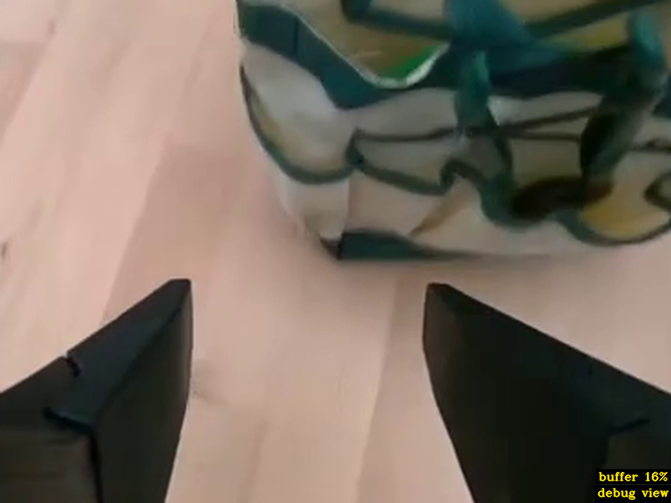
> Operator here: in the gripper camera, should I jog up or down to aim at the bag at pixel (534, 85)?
Up, in the camera frame.
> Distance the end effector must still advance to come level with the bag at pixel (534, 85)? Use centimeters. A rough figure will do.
About 9 centimeters, forward only.
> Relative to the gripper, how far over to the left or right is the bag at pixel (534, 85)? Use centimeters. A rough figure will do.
Roughly 8 centimeters right.
